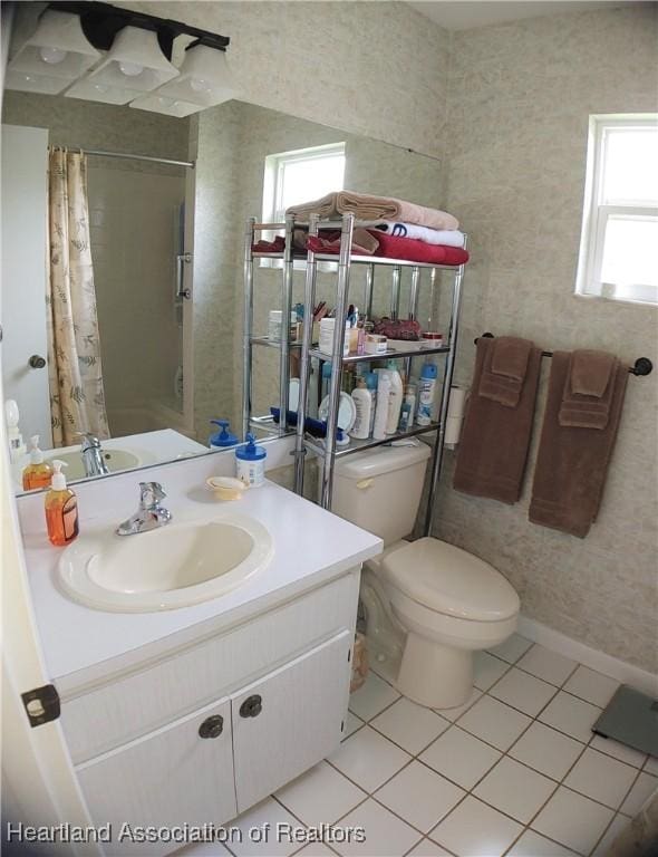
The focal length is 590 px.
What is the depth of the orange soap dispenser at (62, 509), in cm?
137.3
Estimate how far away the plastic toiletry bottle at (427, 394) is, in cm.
224.2
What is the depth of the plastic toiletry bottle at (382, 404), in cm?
204.5
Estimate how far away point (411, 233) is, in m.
1.90
